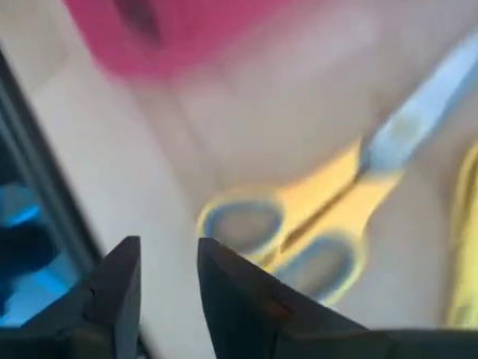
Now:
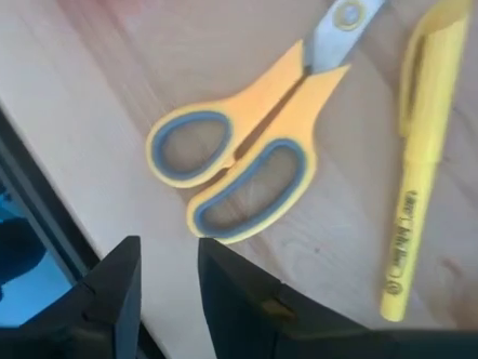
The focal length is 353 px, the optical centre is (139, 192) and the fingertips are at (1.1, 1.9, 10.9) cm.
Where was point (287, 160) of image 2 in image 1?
[333, 257]
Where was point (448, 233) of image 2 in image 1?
out of view
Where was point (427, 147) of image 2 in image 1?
out of view
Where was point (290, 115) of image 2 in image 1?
[342, 211]
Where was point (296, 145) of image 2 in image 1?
[346, 241]
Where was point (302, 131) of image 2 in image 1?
[354, 227]
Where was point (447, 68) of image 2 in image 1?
out of view
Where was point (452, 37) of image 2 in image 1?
out of view
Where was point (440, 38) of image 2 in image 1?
out of view
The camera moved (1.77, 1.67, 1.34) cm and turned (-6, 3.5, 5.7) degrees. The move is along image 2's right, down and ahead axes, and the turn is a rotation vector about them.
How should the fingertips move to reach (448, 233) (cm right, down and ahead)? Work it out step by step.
Same point in image 1: out of view, so can't triangulate
Depth by eye ≈ 14.6 cm
Right of the camera ≈ 13.0 cm
Down from the camera ≈ 1.7 cm
Offset = (right, down, depth) - fingertips = (13.0, 1.7, 14.6) - (1.1, 1.9, 10.9) = (11.9, -0.2, 3.7) cm
Between the fingers? no
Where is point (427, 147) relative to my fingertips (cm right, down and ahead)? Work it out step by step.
Same point in image 1: out of view, so can't triangulate
Depth by eye ≈ 13.5 cm
Right of the camera ≈ 11.2 cm
Down from the camera ≈ -1.7 cm
Offset = (right, down, depth) - fingertips = (11.2, -1.7, 13.5) - (1.1, 1.9, 10.9) = (10.1, -3.6, 2.6) cm
Between the fingers? no
